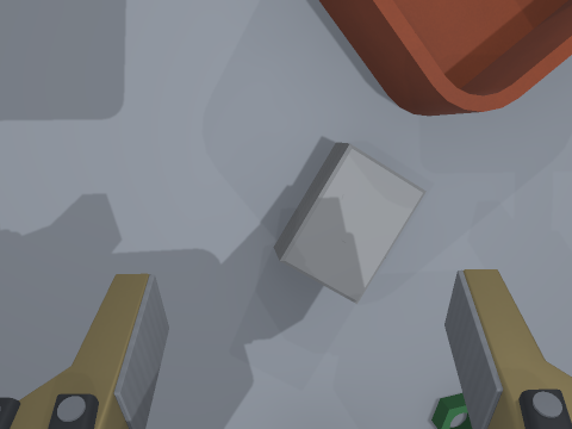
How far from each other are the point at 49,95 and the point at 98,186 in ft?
0.12

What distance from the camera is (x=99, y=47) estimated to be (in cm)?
20.0

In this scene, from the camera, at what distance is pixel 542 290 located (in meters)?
0.24

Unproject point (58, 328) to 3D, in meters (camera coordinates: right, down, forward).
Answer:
(-0.092, 0.046, 0.214)

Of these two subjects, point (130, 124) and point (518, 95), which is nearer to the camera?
point (518, 95)

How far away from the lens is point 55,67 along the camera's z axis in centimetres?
19.9

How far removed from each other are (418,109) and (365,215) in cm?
4.7

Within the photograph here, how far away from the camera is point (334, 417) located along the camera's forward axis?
235mm

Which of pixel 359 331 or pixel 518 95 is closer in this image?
pixel 518 95

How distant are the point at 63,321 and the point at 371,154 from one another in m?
0.14

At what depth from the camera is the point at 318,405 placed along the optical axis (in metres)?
0.23

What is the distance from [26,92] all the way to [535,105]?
20.5 cm

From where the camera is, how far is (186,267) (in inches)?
8.52

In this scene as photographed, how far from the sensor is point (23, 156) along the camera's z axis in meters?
0.20

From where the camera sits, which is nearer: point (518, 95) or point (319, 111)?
point (518, 95)

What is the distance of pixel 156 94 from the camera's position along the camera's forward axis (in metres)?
0.20

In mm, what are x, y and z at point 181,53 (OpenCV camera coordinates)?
(-40, -62, 203)
